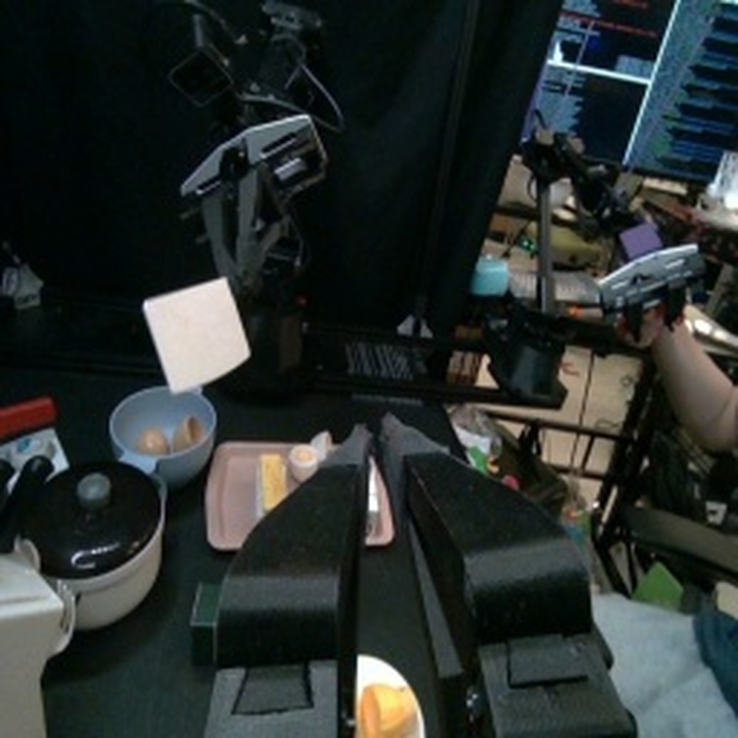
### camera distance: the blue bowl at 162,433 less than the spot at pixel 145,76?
yep

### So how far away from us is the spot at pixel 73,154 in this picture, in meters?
0.618

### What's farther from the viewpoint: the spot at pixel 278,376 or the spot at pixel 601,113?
spot at pixel 601,113

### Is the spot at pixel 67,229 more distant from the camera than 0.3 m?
yep

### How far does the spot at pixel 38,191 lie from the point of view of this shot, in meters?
0.628

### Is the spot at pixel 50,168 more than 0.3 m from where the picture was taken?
yep

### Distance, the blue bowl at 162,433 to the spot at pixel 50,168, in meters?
0.366

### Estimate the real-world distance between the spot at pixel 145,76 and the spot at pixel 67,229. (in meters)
0.206

